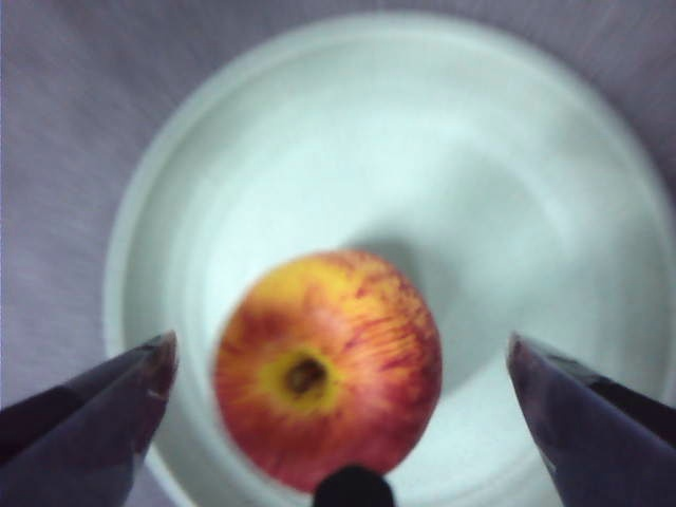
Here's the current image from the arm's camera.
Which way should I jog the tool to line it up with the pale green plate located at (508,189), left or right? Right!
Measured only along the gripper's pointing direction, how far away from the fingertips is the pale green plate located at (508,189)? 5.8 cm forward.
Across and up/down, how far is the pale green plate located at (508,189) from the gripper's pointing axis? Shift 6.0 cm right and 3.0 cm up.
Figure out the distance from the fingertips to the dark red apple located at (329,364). It's 1.4 cm.
